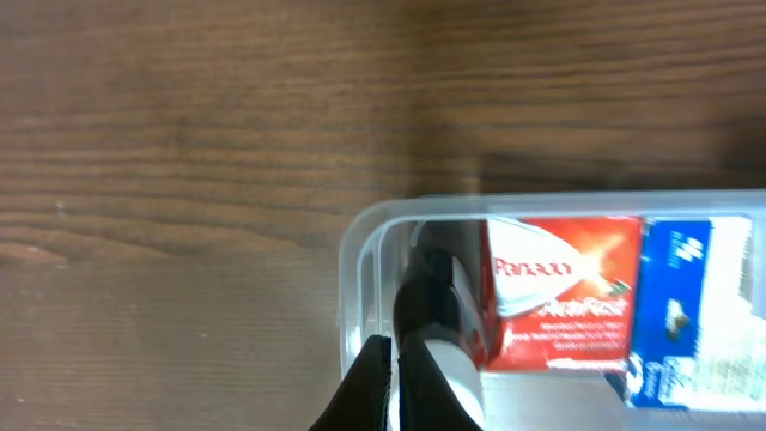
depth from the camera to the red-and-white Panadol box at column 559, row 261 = 18.0 centimetres.
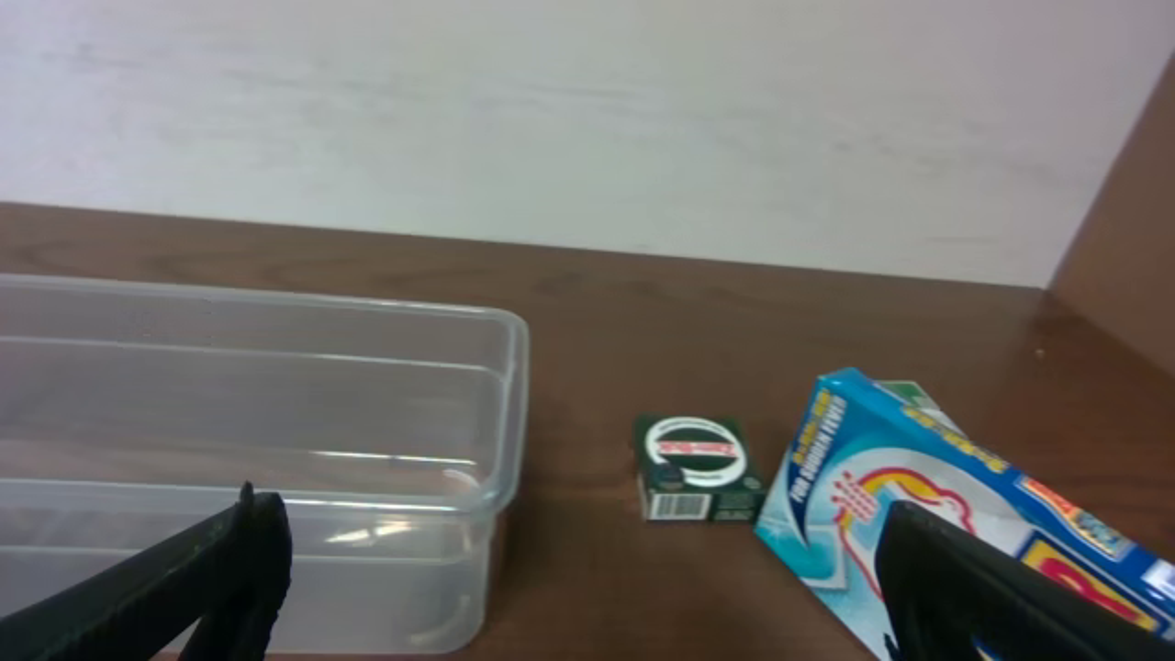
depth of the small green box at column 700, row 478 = 31.7 centimetres.
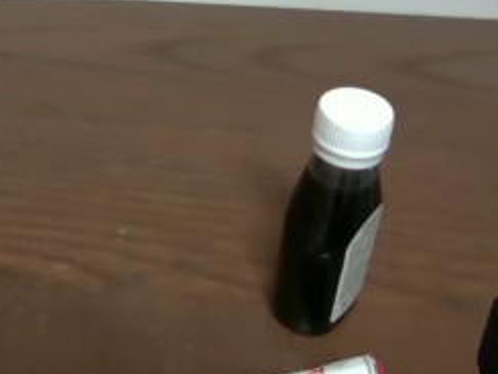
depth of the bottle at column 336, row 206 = 26.8 centimetres.
